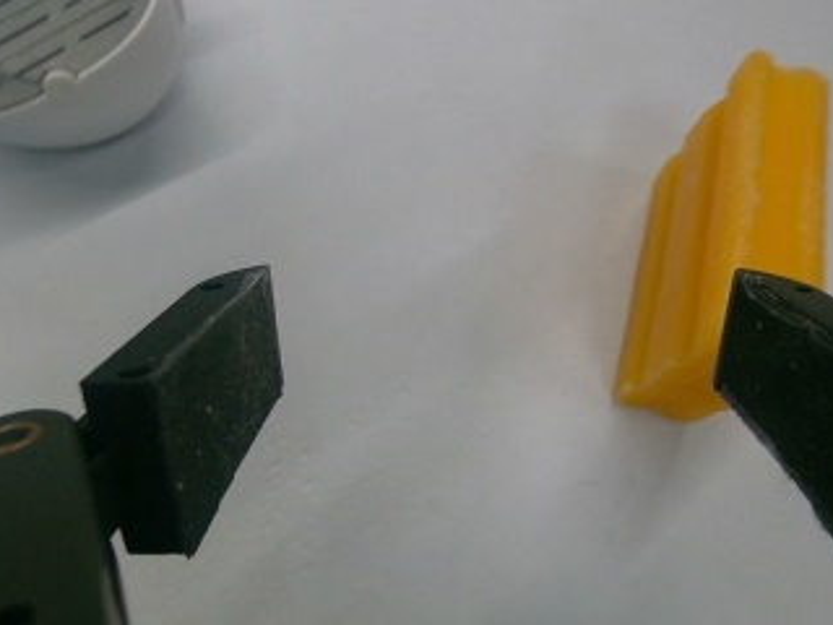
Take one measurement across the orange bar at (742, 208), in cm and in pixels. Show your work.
True size ~ 11.8 cm
Edge pixels: (701, 418), (772, 63)
Size in pixels = sqrt((772 - 701)**2 + (418 - 63)**2) = 362 px
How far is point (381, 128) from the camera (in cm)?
23.5
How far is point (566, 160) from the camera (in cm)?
24.2
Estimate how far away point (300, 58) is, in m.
0.244
